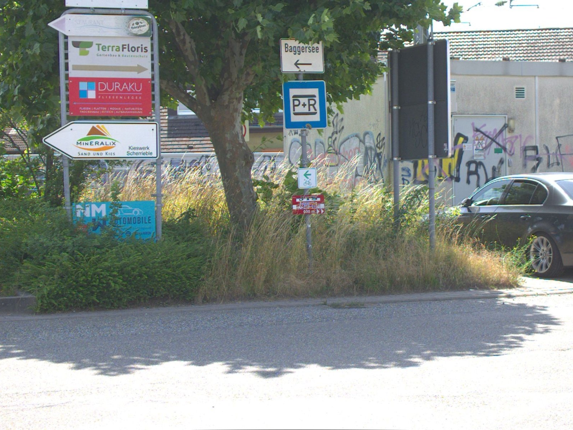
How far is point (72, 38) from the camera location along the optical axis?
1619cm

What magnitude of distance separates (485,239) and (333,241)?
2.00m

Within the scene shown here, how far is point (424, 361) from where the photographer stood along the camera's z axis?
1020cm

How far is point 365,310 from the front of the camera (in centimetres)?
1348

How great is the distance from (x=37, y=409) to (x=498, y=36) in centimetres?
6182

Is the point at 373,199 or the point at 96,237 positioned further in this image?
the point at 373,199

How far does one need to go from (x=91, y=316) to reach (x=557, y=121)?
1378 cm

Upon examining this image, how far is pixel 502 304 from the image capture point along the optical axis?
46.2ft

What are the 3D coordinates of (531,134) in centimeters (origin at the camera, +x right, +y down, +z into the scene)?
(476, -156, 2386)

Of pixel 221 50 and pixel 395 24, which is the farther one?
pixel 221 50

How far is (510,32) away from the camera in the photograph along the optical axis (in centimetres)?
6782

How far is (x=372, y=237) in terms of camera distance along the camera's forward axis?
1551 cm

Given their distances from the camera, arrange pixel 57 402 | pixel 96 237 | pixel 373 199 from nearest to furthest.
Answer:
pixel 57 402
pixel 96 237
pixel 373 199

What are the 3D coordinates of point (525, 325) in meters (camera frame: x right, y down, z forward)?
(2.40, 1.10, 12.30)

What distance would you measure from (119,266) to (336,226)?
3.71 metres

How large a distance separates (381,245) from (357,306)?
177cm

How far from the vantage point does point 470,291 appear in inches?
588

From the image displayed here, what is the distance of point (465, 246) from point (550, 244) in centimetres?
171

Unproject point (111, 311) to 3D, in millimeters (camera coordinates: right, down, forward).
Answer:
(-1898, 1041, 13287)

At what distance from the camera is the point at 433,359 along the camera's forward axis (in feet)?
33.6

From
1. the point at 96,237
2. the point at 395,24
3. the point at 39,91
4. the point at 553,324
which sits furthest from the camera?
the point at 39,91

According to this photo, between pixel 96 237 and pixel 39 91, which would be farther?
pixel 39 91

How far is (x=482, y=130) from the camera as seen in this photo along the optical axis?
23.5 m
